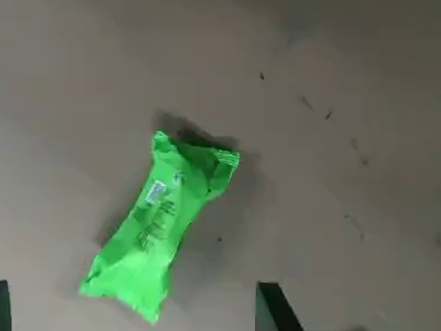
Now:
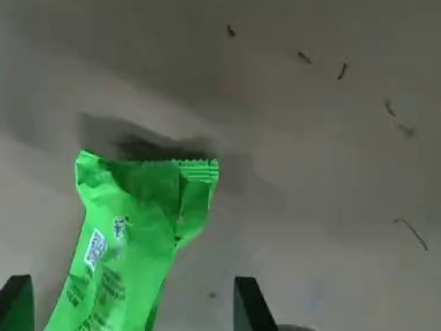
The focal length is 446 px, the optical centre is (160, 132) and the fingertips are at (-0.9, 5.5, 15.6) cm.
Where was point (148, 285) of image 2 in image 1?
[189, 212]
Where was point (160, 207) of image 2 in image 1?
[202, 171]
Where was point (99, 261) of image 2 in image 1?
[158, 197]
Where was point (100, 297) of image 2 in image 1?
[158, 214]
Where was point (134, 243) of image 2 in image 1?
[185, 186]
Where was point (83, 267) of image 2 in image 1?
[144, 202]
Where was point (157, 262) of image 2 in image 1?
[196, 200]
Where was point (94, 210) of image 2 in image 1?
[162, 165]
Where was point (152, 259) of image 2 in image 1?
[194, 197]
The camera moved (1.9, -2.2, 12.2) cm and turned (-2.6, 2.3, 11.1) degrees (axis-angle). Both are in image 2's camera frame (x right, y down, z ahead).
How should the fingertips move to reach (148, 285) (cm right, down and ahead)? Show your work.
In image 1: (189, 212)
Lens distortion: small
With the camera's turn undone = (189, 212) rotated by (2.6, -2.3, -11.1) degrees = (184, 186)
Parallax in y = 186 - 285 = -99 px
Pixels from centre = 186 - 132 = 54 px
Depth = (focal length * move down - pixels from centre * move ahead) / parallax = (446 * (-2.2) - 54 * 12.2) / (-99) = (-981.2 - 658.8) / (-99) = -1640 / (-99) = 16.6 cm
Right of the camera = (x - centre x) * depth / focal length = (148 - 160) * 16.6 / 446 = -0.4 cm
Down from the camera = (y - centre y) * depth / focal length = (285 - 132) * 16.6 / 446 = 5.7 cm
From the fingertips = (right, down, depth) - fingertips = (-0.4, 5.7, 16.6) - (-0.9, 5.5, 15.6) = (0.5, 0.2, 1.0) cm
Between the fingers? maybe
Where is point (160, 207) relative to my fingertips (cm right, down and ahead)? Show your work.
In image 1: (202, 171)
Lens distortion: small
With the camera's turn undone = (202, 171) rotated by (2.6, -2.3, -11.1) degrees = (189, 144)
Parallax in y = 144 - 207 = -63 px
Pixels from centre = 144 - 132 = 12 px
Depth = (focal length * move down - pixels from centre * move ahead) / parallax = (446 * (-2.2) - 12 * 12.2) / (-63) = (-981.2 - 146.4) / (-63) = -1127.6 / (-63) = 17.9 cm
Right of the camera = (x - centre x) * depth / focal length = (160 - 160) * 17.9 / 446 = 0.0 cm
Down from the camera = (y - centre y) * depth / focal length = (207 - 132) * 17.9 / 446 = 3.0 cm
From the fingertips = (right, down, depth) - fingertips = (0.0, 3.0, 17.9) - (-0.9, 5.5, 15.6) = (0.9, -2.5, 2.3) cm
Between the fingers? no
